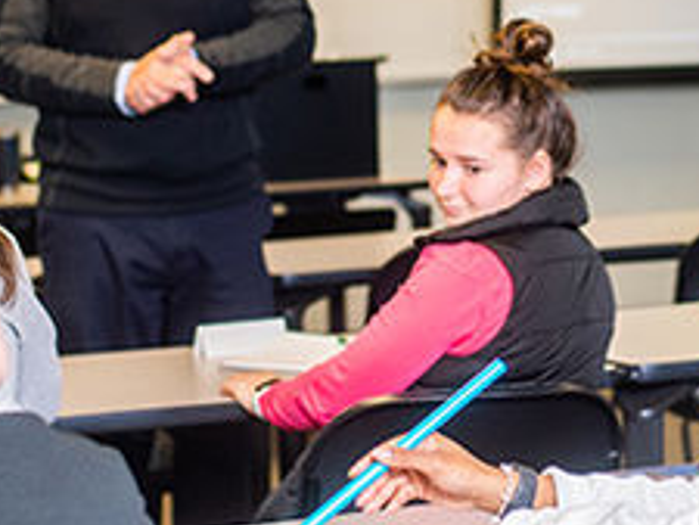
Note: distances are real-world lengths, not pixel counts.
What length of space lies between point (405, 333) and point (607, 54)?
16.6 feet

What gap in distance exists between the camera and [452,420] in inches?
108

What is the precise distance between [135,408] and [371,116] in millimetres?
3562

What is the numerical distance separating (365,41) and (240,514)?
13.1 feet

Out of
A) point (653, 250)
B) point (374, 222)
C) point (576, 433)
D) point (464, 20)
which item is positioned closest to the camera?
point (576, 433)

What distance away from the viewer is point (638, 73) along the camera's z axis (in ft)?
25.8

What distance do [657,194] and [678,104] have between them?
35cm

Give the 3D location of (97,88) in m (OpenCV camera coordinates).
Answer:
(-0.42, -0.29, 3.65)

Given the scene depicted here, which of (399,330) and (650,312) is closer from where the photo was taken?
(399,330)

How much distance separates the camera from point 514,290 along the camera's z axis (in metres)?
2.92

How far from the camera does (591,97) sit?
7.90m

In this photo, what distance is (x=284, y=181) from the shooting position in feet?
21.4

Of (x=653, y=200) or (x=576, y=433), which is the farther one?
(x=653, y=200)

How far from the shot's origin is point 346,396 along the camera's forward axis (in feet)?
9.58

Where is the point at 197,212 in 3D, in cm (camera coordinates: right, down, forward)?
(-26, -9, 378)

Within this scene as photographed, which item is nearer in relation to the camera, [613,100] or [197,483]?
[197,483]

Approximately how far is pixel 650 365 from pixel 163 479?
97 cm

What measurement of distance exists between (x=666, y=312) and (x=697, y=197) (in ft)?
14.2

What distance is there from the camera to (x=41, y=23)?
12.6 feet

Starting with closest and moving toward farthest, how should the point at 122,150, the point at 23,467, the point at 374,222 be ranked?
the point at 23,467 → the point at 122,150 → the point at 374,222

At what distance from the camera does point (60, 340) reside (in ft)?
12.3

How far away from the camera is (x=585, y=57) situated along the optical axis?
25.6ft

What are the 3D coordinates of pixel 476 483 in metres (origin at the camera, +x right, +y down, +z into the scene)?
(0.12, 0.21, 2.02)
